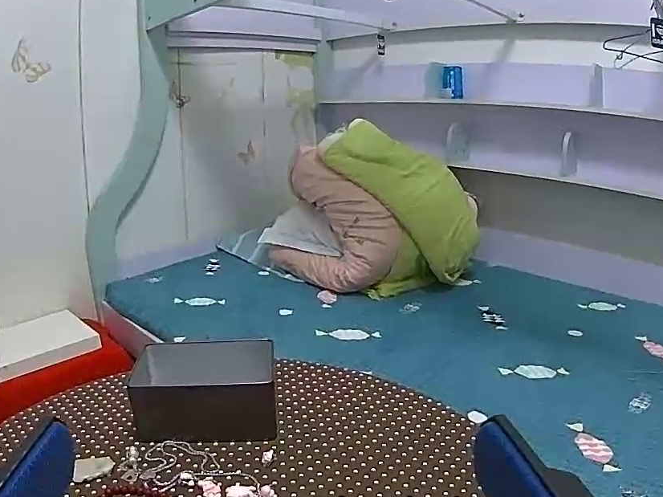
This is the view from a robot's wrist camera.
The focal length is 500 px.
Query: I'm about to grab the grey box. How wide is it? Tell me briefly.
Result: Best guess: 14.1 cm.
